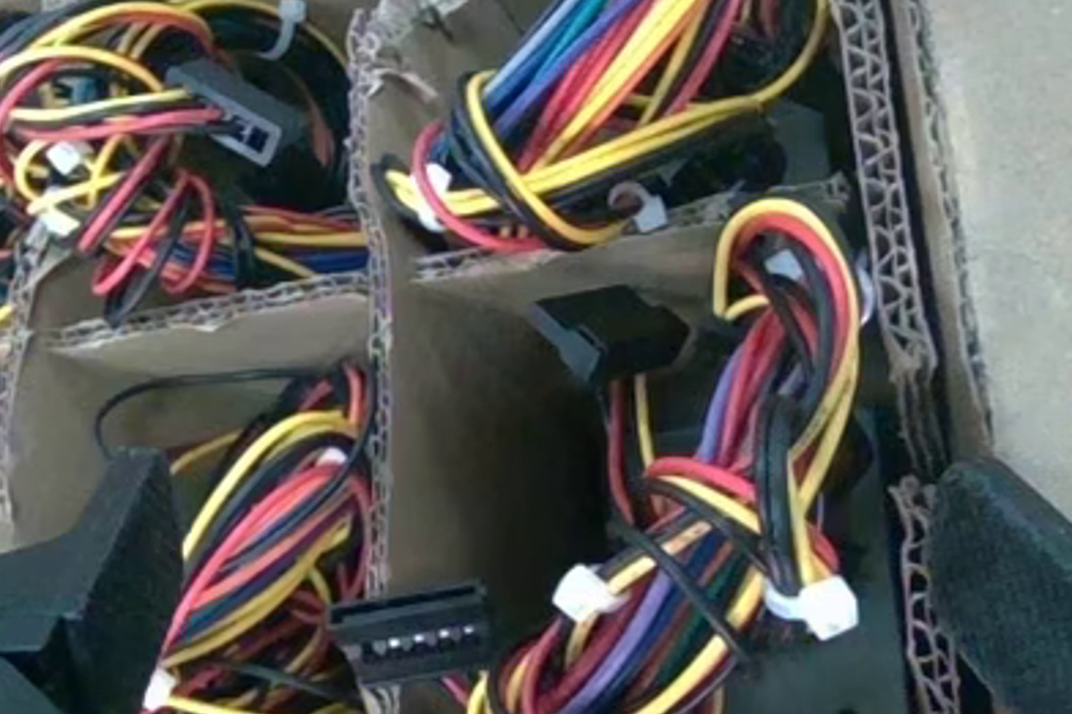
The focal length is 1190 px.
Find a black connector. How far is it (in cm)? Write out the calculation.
Position in the image: (414, 633)
Edge pixels: (336, 648), (491, 626)
Apparent span = sqrt((491 - 336)^2 + (648 - 626)^2) = 157 px
Real span ≈ 2.2 cm
Distance from the camera = focal length * real span / apparent span = 1190 * 2.2 / 157 = 16.7 cm
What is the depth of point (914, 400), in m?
0.149
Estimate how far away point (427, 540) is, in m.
0.190
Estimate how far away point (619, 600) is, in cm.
12.6
